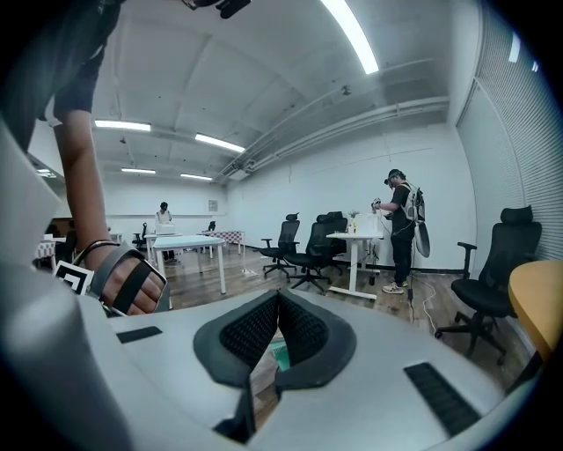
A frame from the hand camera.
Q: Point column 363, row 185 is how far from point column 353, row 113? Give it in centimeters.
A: about 168.4 centimeters
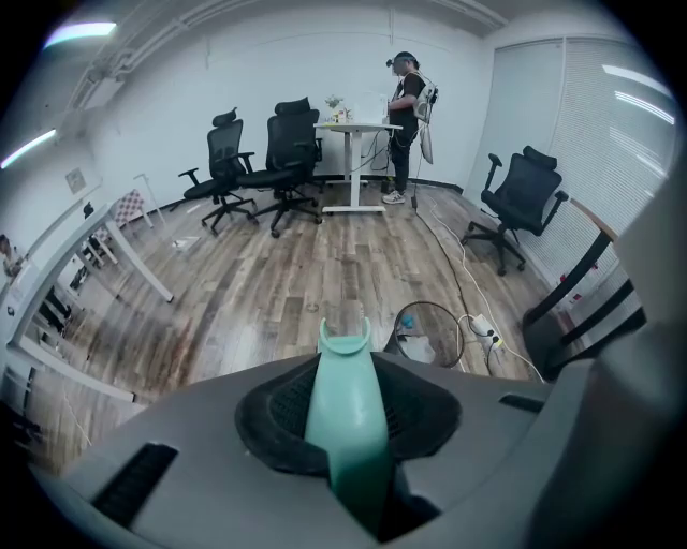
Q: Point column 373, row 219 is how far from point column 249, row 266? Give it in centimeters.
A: about 108.6 centimeters
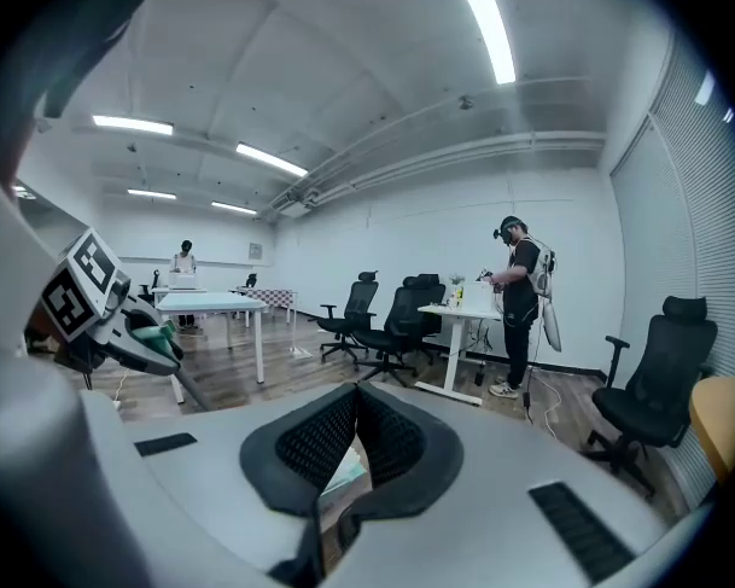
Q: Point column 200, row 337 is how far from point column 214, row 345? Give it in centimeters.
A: about 52.2 centimeters
